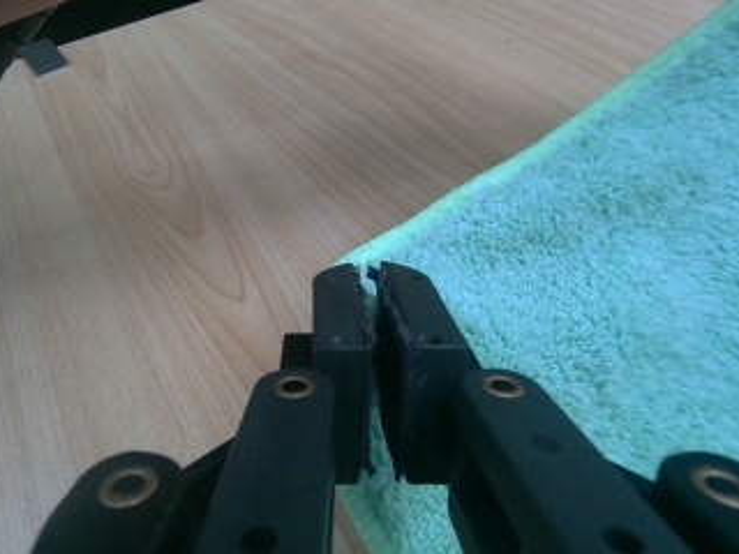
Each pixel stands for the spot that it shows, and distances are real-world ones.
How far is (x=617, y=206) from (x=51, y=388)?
0.20m

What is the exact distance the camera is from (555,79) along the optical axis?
0.870 feet

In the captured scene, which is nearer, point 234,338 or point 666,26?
point 234,338

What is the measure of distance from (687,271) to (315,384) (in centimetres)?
13.9

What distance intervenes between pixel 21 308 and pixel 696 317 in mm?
223

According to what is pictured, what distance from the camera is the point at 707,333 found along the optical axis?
147 mm

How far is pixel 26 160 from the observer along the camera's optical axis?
0.23 meters

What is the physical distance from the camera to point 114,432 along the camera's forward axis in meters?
0.14

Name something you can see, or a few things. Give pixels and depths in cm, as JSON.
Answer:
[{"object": "towel", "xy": [647, 264], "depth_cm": 16.3}]

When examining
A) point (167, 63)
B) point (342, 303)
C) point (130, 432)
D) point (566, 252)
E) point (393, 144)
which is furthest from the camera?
point (167, 63)

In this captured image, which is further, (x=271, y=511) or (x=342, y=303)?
(x=342, y=303)

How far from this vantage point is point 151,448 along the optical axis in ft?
0.47

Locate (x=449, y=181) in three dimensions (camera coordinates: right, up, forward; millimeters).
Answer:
(33, 41, 216)

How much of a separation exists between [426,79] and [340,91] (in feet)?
0.15

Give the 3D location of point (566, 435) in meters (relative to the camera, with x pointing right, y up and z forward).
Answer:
(0.023, -0.019, 0.062)

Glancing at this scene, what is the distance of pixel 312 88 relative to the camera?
26.6 centimetres

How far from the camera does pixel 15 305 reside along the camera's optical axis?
6.94 inches

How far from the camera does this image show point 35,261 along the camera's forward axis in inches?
7.49
